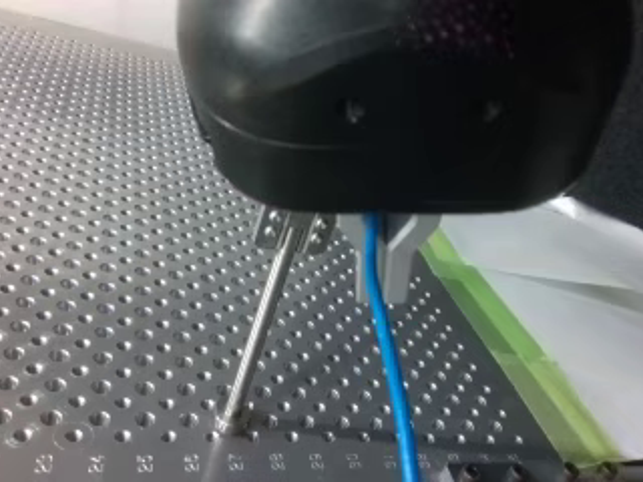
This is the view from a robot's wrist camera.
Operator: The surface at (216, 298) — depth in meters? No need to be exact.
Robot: 0.38 m
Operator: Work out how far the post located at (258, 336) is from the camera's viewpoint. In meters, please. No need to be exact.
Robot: 0.27 m
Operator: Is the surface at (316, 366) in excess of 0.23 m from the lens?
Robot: Yes
